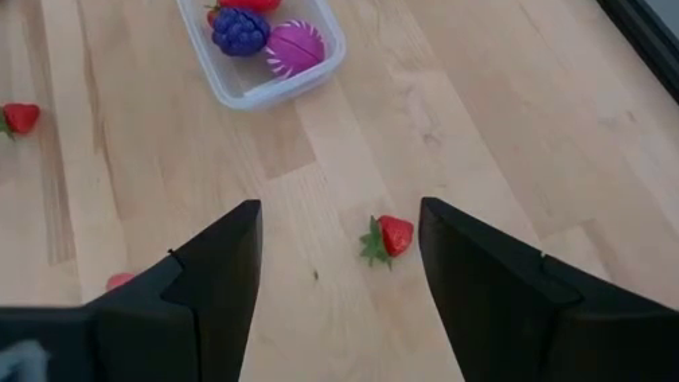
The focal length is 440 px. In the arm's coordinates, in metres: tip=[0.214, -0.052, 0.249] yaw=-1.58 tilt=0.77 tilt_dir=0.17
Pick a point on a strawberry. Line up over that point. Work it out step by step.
Strawberry: pixel (386, 241)
Where the gripper would land: (365, 290)
Error right in the picture ≈ 0.018 m
Error up in the picture ≈ 0.034 m
Picture right, in the arm's axes = (cos(yaw), sin(yaw)) = (cos(-1.58), sin(-1.58)) = (-0.009, -1.000)
Picture up, in the arm's axes = (-sin(yaw), cos(yaw)) = (1.000, -0.009)
Move = error right · picture right + error up · picture up = 0.018 · (-0.009, -1.000) + 0.034 · (1.000, -0.009) = (0.034, -0.018) m
Target = tip + move = (0.214, -0.052) + (0.034, -0.018) = (0.248, -0.070) m
Distance to move = √(0.034² + (-0.018)²) = 0.038 m
Lined up before moving (within 0.02 m)? 0.038 ≥ 0.02, so no
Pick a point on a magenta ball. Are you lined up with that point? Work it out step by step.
Magenta ball: pixel (293, 46)
Where the gripper would land: (365, 290)
Error right in the picture ≈ -0.051 m
Error up in the picture ≈ 0.200 m
Picture right, in the arm's axes = (cos(yaw), sin(yaw)) = (cos(-1.58), sin(-1.58)) = (-0.009, -1.000)
Picture up, in the arm's axes = (-sin(yaw), cos(yaw)) = (1.000, -0.009)
Move = error right · picture right + error up · picture up = -0.051 · (-0.009, -1.000) + 0.200 · (1.000, -0.009) = (0.200, 0.049) m
Target = tip + move = (0.214, -0.052) + (0.200, 0.049) = (0.414, -0.003) m
Distance to move = √(0.200² + 0.049²) = 0.206 m
Lined up (within 0.02 m)? 0.206 ≥ 0.02, so no
